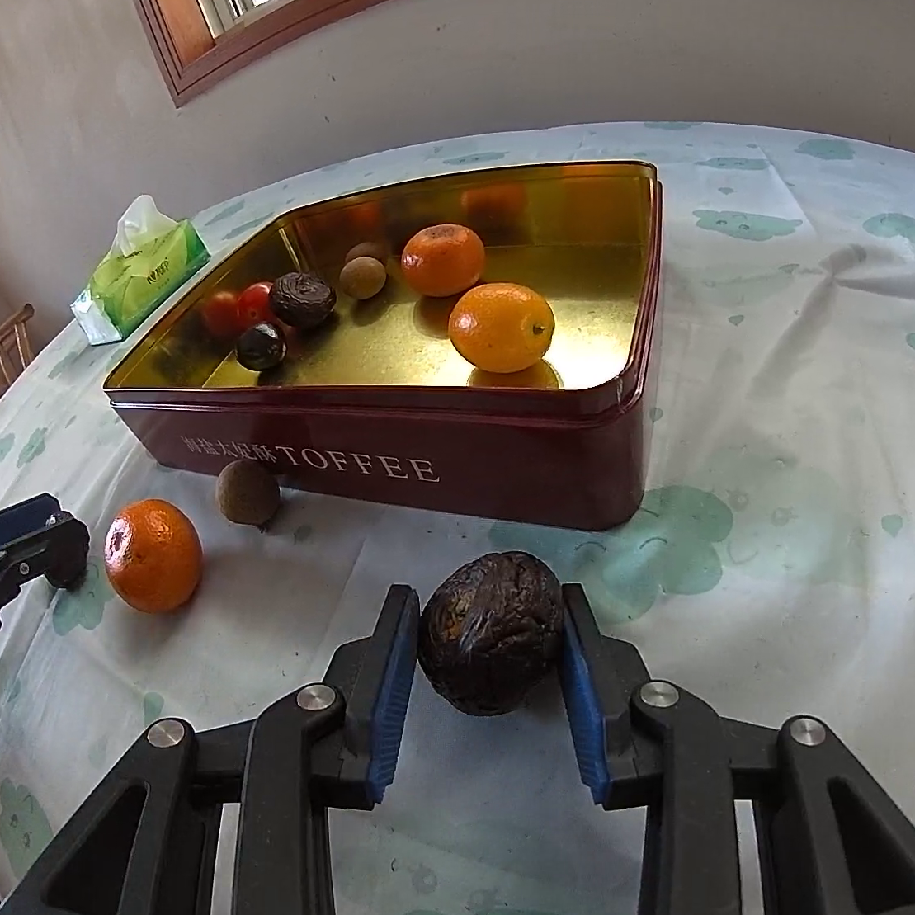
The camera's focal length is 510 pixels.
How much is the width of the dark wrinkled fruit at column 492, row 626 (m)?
0.036 metres.
